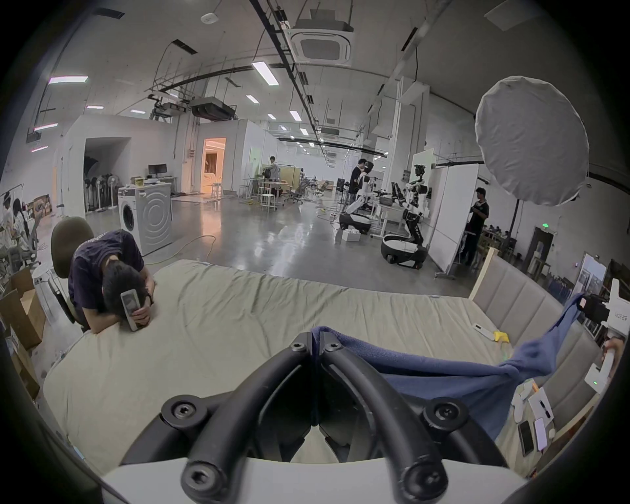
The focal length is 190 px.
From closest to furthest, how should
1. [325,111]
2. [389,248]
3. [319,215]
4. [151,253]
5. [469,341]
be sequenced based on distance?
[469,341]
[151,253]
[389,248]
[319,215]
[325,111]

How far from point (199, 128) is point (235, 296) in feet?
26.166

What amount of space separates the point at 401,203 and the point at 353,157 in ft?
15.714

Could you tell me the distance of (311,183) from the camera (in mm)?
6509

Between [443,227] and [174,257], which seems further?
[443,227]

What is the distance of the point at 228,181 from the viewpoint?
242.21 inches

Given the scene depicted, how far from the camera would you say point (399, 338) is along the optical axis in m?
0.670

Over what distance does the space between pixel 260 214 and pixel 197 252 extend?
2.496 metres

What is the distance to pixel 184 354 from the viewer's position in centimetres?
44.7

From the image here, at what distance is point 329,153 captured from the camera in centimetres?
627.2

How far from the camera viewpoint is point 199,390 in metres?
0.355

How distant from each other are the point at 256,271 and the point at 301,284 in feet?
3.936

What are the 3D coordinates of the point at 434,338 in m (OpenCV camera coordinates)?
(0.528, 0.380, 0.665)

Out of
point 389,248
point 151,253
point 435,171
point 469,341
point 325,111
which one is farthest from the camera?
point 325,111

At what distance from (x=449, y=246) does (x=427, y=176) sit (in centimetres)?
166.0

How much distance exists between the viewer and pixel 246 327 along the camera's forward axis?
2.054ft

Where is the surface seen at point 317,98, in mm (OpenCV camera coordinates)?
(88, -5844, 5530)

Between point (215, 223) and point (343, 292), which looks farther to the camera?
point (215, 223)

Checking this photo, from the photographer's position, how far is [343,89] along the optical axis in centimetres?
479.4

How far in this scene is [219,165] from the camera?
238.71 inches

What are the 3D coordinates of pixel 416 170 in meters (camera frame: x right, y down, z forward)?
(1.475, -1.209, 2.305)

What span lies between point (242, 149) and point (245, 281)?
21.564 feet

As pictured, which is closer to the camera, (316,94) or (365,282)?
(365,282)
